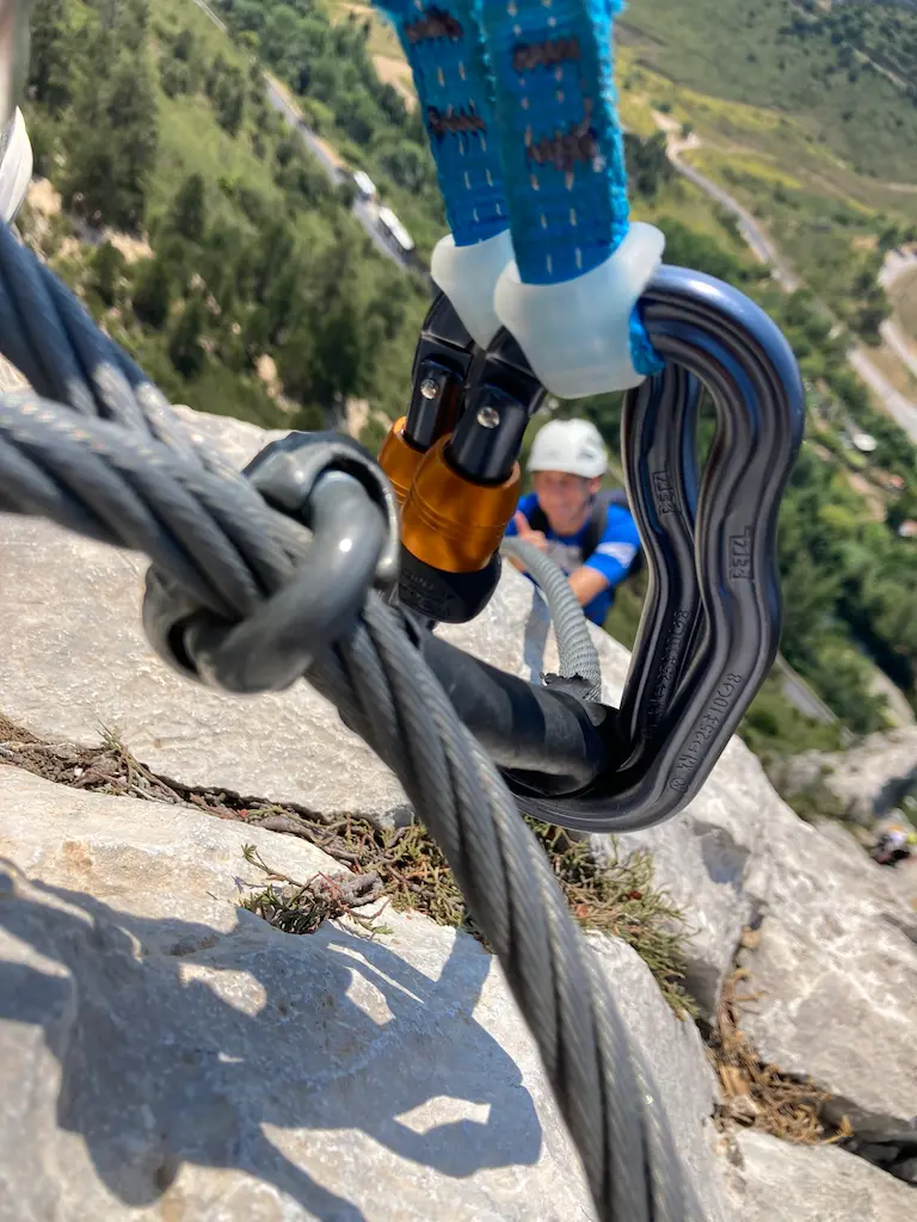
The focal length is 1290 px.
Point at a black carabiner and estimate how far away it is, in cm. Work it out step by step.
Location: (695, 550)
Endpoints: (651, 824), (733, 291)
Size in the image = sqrt((733 - 651)^2 + (824 - 291)^2) = 539 px
True size: about 12.2 cm
Distance from the camera = focal length * true size / size in the image = 1290 * 12.2 / 539 = 29.2 cm
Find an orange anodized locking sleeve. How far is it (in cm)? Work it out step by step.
Location: (455, 514)
Endpoints: (424, 454), (482, 567)
Size in the image = sqrt((482 - 424)^2 + (567 - 454)^2) = 127 px
True size: about 3.0 cm
Distance from the camera = focal length * true size / size in the image = 1290 * 3.0 / 127 = 30.5 cm
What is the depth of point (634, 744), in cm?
30.7
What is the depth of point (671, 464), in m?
0.296
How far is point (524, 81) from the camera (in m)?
0.264
